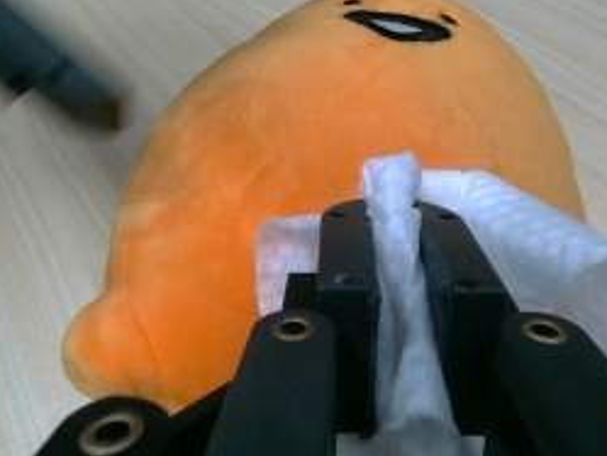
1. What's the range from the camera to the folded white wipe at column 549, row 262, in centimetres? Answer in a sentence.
The distance from the camera to the folded white wipe at column 549, row 262 is 9.2 centimetres.
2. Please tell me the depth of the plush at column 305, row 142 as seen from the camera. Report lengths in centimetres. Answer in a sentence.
The distance from the camera to the plush at column 305, row 142 is 10.0 centimetres.
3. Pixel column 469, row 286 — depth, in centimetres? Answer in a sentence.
Relative to the camera, pixel column 469, row 286 sits at a depth of 7.4 centimetres.
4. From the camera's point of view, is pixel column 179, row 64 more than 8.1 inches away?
yes
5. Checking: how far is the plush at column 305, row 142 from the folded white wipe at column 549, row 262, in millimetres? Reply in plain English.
Straight-line distance, the plush at column 305, row 142 to the folded white wipe at column 549, row 262: 49 millimetres.
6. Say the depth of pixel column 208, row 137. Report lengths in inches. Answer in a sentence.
Pixel column 208, row 137 sits 4.1 inches from the camera.
